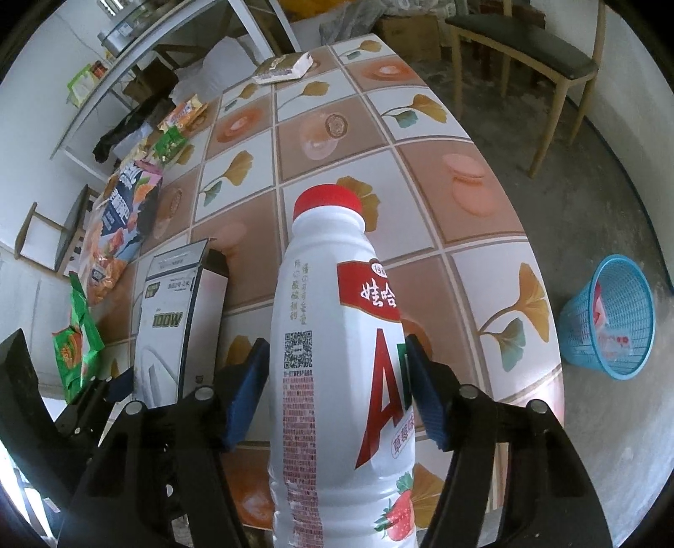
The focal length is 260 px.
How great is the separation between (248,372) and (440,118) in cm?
24.8

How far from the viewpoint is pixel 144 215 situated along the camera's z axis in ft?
0.772

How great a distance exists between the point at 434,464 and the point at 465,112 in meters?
1.078

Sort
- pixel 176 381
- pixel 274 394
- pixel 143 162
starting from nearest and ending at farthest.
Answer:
pixel 274 394 → pixel 176 381 → pixel 143 162

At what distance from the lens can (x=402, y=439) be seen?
3.29 inches

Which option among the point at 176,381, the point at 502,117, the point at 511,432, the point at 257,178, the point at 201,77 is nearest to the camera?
the point at 511,432

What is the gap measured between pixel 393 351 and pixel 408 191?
11.6 centimetres

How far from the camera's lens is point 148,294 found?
6.89 inches

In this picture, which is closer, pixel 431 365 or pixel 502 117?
pixel 431 365

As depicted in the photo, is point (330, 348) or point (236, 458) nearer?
point (330, 348)

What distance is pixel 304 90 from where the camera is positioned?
25.9cm

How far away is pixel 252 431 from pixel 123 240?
268 millimetres

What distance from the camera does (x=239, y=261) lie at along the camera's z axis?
19.1 centimetres

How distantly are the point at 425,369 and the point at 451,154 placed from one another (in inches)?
6.51

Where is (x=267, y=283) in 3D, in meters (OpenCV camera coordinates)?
(-0.046, 0.003, 0.175)

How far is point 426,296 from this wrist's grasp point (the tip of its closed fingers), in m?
0.058

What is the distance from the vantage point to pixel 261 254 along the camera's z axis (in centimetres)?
18.5

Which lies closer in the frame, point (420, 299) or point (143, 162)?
point (420, 299)

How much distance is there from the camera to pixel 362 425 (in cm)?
7.9

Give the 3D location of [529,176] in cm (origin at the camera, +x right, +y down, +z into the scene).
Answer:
(62.2, -32.7, 60.5)

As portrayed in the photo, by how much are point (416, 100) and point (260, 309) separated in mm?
239

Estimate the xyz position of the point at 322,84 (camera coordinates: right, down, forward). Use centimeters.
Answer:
(-1.4, -24.0, 25.4)

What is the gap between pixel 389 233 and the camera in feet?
0.524

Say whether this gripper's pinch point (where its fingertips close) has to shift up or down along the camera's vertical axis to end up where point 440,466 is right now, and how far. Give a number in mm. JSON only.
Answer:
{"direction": "down", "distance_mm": 65}

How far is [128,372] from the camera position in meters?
0.154

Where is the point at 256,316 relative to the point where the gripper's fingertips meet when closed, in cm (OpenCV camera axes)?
(-5.4, -1.1, 4.0)

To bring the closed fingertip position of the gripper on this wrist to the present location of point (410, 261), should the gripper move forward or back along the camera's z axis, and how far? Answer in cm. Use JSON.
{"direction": "forward", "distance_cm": 2.0}
